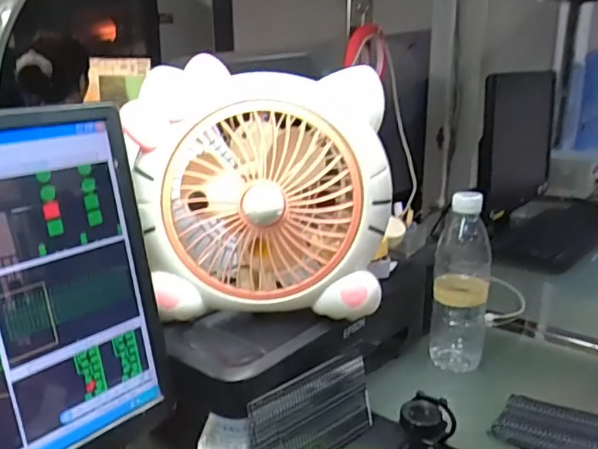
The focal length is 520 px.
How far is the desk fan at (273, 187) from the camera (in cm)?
55.5
